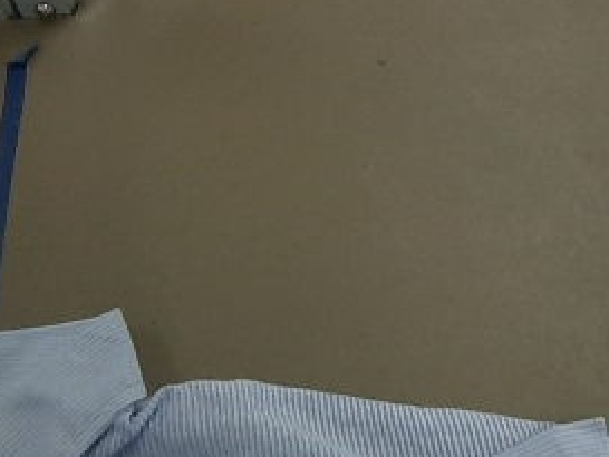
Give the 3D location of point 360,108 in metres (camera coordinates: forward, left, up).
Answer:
(0.510, -0.028, 0.060)

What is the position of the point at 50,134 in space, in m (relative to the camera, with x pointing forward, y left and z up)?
(0.521, 0.123, 0.046)

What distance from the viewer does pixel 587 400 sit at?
41.3 cm

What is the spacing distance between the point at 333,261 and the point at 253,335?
4.8cm

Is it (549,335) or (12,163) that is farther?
(12,163)

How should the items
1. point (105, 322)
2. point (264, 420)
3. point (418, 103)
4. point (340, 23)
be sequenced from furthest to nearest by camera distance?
point (340, 23)
point (418, 103)
point (105, 322)
point (264, 420)

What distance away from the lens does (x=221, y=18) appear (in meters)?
0.553

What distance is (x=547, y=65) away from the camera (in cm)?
51.3

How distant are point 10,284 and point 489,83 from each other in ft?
0.801

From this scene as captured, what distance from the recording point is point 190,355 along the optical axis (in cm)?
44.7

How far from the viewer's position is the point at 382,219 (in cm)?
47.2

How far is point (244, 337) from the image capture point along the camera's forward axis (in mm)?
448

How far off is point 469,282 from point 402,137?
8.7cm

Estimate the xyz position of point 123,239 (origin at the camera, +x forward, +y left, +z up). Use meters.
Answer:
(0.482, 0.081, -0.005)

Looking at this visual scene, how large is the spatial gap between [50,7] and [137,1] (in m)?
0.044

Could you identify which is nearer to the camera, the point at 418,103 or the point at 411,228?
the point at 411,228

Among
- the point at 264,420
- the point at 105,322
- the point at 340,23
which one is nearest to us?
the point at 264,420

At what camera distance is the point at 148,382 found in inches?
17.53

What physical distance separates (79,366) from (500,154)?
0.211m

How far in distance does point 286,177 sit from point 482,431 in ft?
0.516

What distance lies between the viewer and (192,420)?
42.3cm

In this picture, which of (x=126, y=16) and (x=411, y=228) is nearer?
(x=411, y=228)

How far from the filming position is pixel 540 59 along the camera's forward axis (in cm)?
51.6
